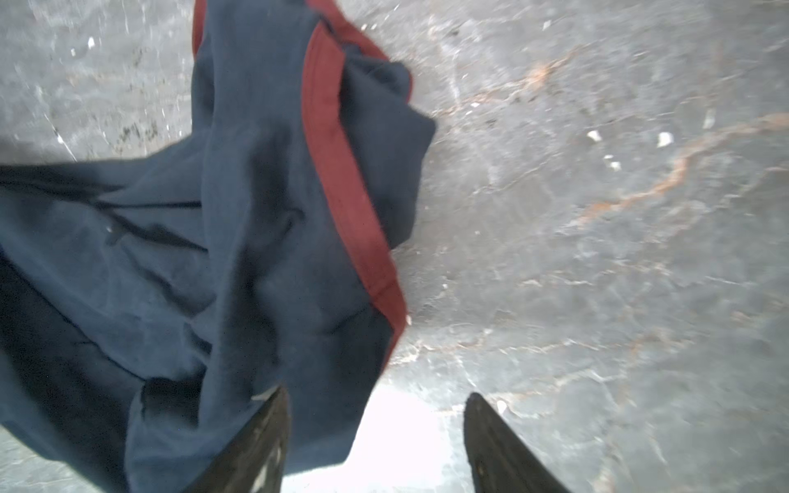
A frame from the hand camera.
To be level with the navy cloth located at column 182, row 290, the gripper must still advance 94 mm.
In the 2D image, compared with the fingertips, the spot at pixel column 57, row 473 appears lower.
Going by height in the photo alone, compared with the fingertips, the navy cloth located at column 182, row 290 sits higher.
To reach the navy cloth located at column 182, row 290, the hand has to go left.
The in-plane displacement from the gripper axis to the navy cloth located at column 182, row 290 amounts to 130 mm left and 21 mm down.
